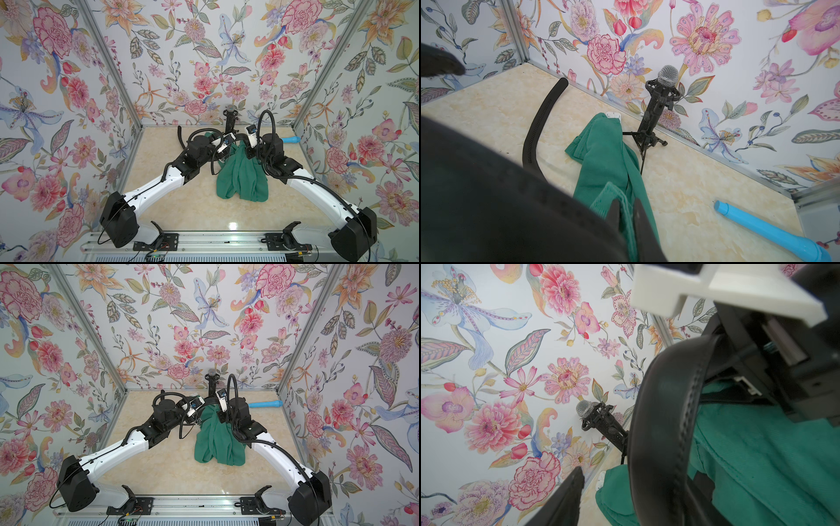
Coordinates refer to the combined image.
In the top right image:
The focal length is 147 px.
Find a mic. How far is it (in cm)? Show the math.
Location: (668, 75)
Edges: (639, 150), (676, 69)
Size in the image = sqrt((676 - 639)**2 + (150 - 69)**2) = 89 px
Physical size ~ 23.0 cm
Distance from the camera = focal length * physical size / size in the image = 147 * 23.0 / 89 = 38.0 cm
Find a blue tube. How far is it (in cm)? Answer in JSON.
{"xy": [773, 229], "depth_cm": 34.9}
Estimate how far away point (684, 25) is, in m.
0.365
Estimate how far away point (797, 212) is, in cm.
45.2
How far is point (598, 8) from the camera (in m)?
0.434
